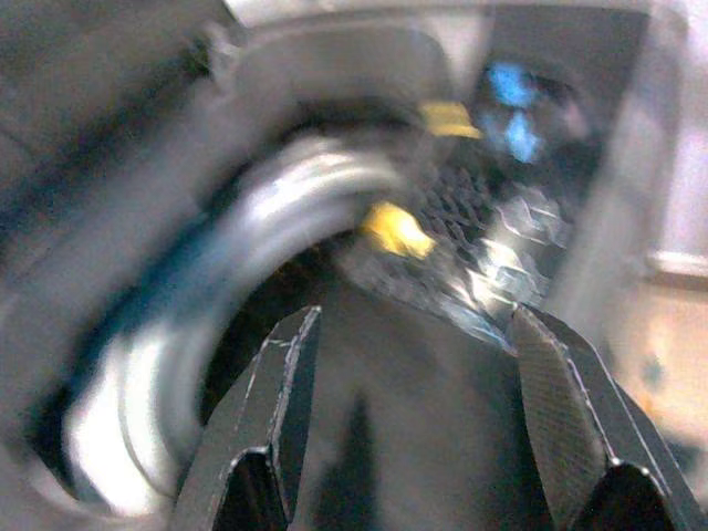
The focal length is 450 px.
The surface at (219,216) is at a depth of 48 centimeters.
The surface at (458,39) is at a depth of 33 centimeters.
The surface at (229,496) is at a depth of 6 centimeters.
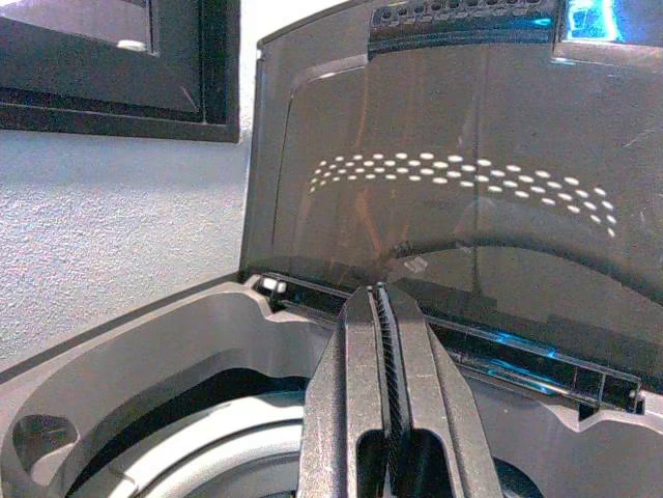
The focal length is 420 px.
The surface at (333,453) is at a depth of 6 centimeters.
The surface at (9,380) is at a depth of 28 centimeters.
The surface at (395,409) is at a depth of 7 centimeters.
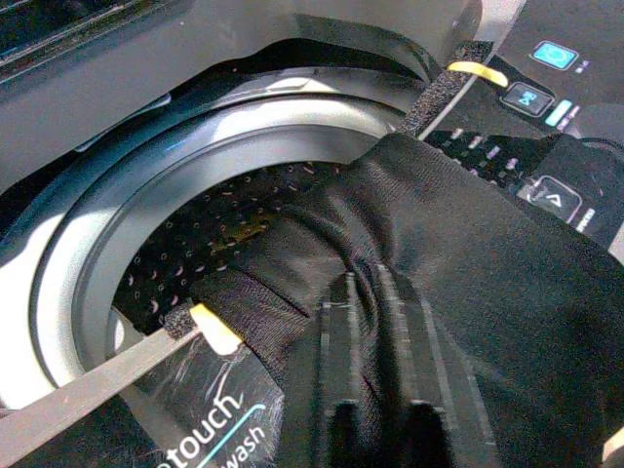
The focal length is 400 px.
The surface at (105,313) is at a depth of 39 centimeters.
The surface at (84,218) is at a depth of 36 centimeters.
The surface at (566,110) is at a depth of 16 centimeters.
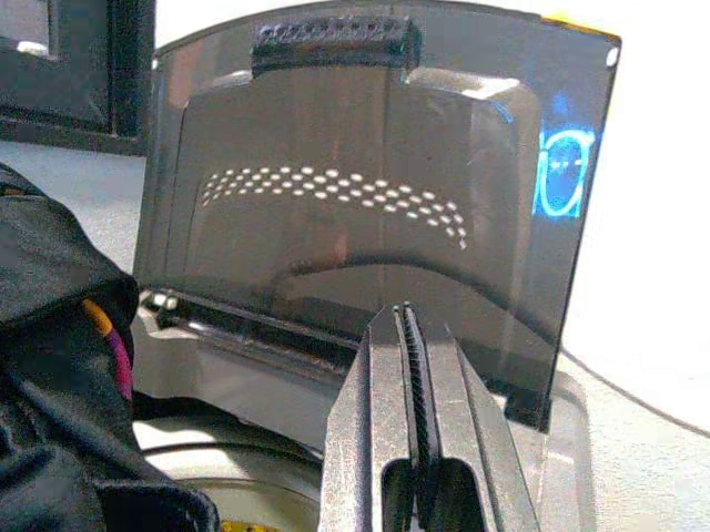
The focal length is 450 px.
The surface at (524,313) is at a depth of 31 centimeters.
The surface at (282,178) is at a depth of 40 centimeters.
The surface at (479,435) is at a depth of 7 centimeters.
